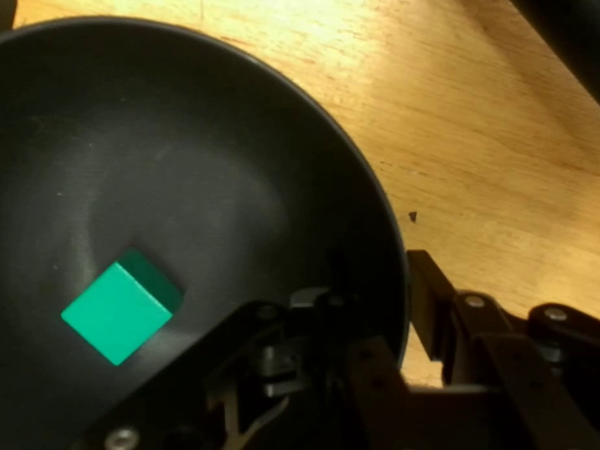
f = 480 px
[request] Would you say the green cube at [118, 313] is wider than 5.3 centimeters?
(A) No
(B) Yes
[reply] (A)
